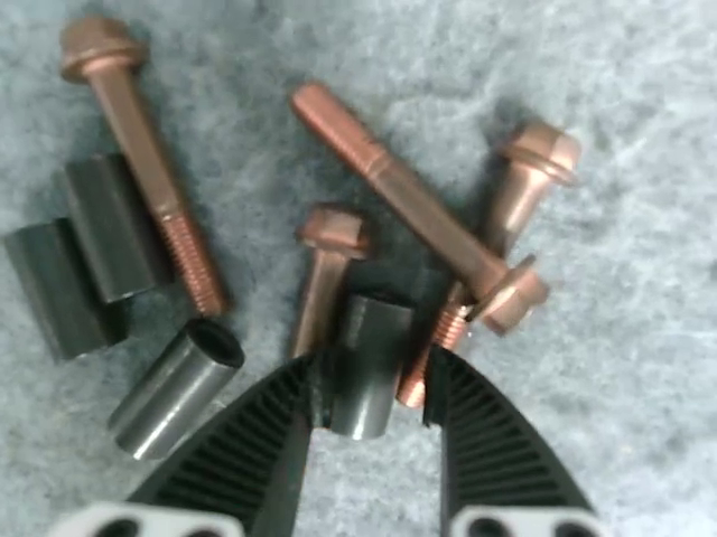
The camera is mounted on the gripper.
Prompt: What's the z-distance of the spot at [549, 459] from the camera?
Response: ~8.8 centimeters

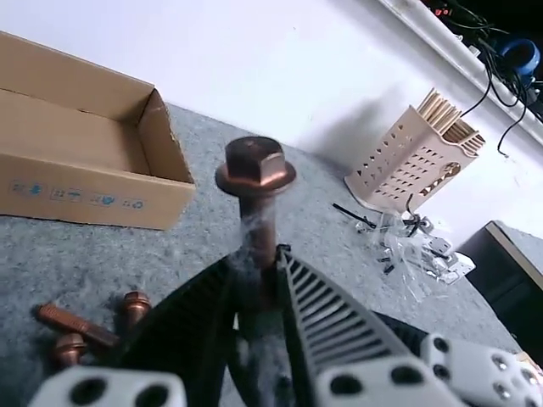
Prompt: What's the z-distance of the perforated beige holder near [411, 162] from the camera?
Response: ~60.9 centimeters

